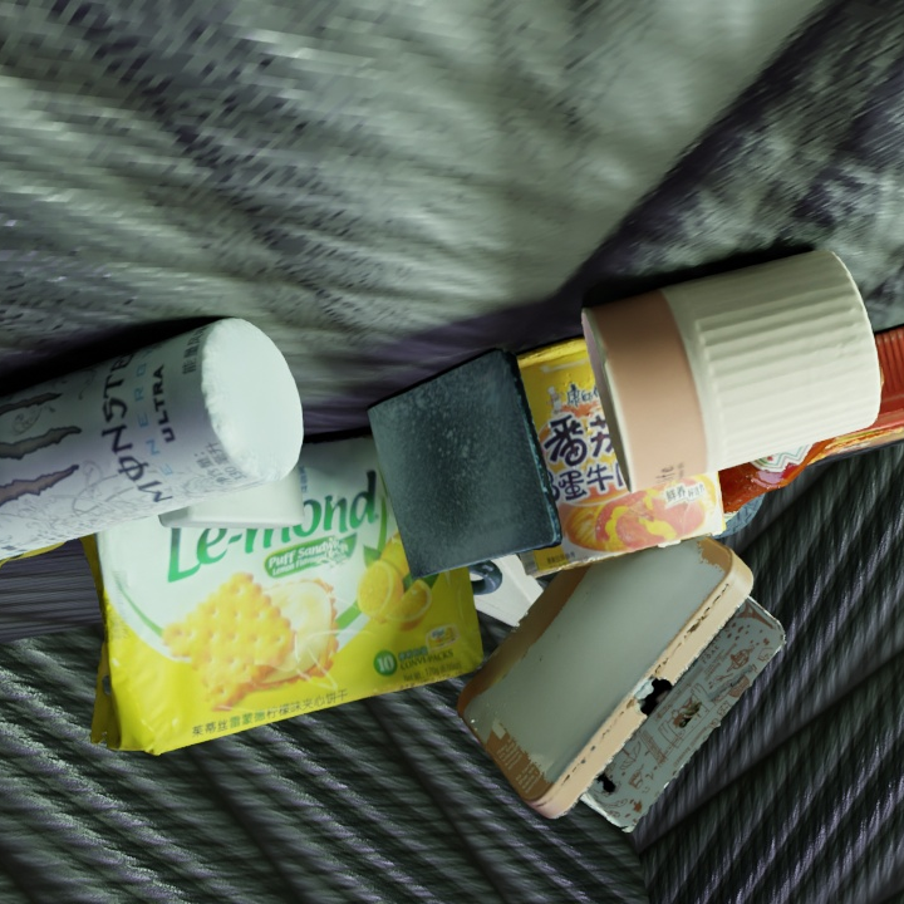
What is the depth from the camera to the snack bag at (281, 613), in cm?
68.7
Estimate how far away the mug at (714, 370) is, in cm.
50.3
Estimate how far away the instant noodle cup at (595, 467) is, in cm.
61.7
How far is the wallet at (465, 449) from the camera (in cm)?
58.4
